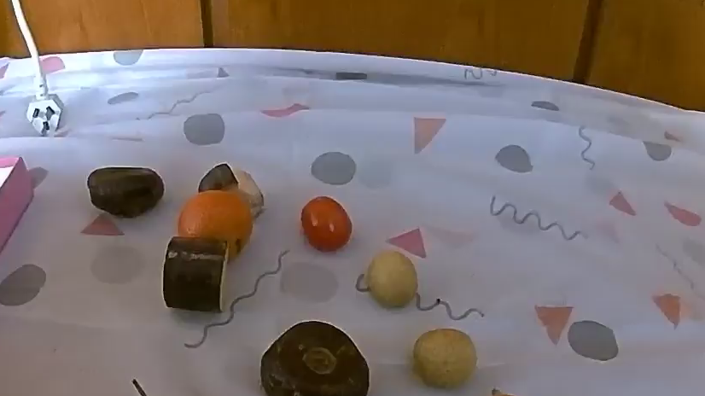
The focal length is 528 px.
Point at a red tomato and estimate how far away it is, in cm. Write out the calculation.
Location: (327, 223)
Edges: (312, 198), (338, 251)
Size in pixels = √((338 - 312)² + (251 - 198)²) = 59 px
True size ≈ 3.2 cm
Distance = focal length × true size / size in pixels = 528 × 3.2 / 59 = 28.6 cm
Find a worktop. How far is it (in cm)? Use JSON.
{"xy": [650, 281], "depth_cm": 27.4}
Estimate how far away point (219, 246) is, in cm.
23.9
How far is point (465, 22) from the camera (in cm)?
45.1
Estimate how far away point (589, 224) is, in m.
0.316
